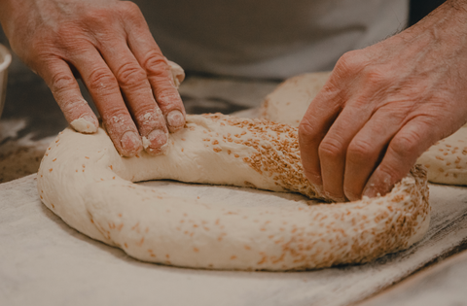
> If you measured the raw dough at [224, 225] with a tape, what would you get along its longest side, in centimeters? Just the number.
29.0
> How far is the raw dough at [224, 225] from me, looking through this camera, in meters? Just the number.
0.415
